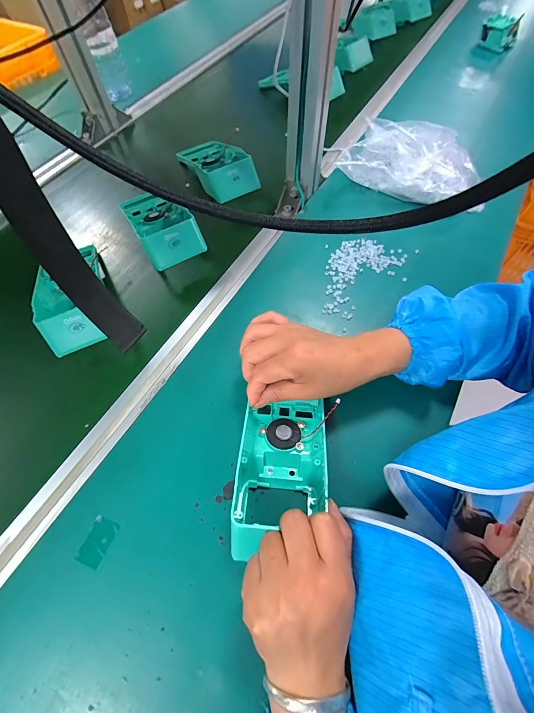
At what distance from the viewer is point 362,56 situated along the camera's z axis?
2.294 ft

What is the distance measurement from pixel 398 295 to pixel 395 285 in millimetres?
16

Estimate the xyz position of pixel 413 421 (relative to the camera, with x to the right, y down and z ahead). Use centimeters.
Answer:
(16.4, 7.3, 34.8)

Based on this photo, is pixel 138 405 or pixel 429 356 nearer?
pixel 429 356

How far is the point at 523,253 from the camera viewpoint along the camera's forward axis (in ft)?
3.312

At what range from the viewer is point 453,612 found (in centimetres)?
19.8

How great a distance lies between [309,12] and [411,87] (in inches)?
21.55

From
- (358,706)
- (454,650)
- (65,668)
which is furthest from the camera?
(65,668)

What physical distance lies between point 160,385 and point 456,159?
1.833 ft

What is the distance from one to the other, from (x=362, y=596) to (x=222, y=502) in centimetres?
14.2

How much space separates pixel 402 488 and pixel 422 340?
14.1 centimetres

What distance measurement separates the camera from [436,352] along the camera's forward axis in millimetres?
301

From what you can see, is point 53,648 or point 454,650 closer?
point 454,650

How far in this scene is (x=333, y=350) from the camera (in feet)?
0.975

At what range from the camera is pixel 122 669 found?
25.3 centimetres

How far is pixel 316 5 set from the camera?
0.313m

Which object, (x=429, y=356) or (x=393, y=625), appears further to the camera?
(x=429, y=356)

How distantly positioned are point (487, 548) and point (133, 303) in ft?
1.538

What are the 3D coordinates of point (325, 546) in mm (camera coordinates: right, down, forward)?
(41, 134, 220)

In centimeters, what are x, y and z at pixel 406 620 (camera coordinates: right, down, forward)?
(9.5, 17.9, 21.1)

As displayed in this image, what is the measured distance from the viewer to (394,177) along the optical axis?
1.588ft

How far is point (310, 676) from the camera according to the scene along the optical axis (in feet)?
0.674

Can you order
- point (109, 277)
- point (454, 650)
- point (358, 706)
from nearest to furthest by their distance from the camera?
point (454, 650), point (358, 706), point (109, 277)
